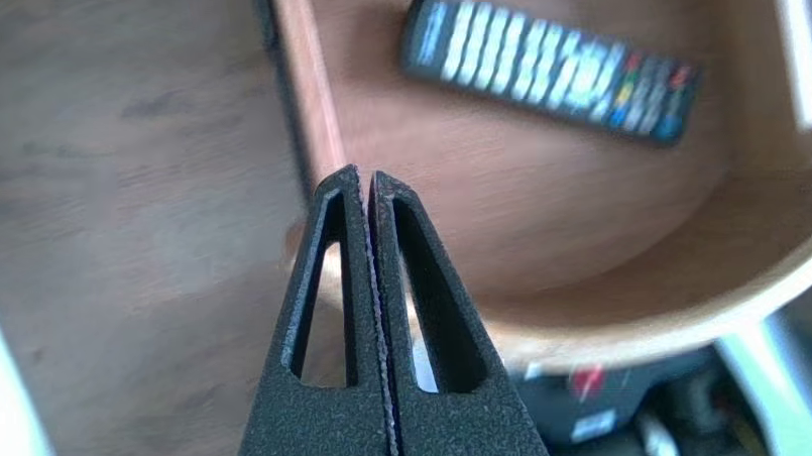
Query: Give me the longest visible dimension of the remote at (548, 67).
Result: 0.183 m
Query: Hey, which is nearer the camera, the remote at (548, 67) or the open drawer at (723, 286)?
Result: the open drawer
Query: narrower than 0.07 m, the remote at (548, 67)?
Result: yep
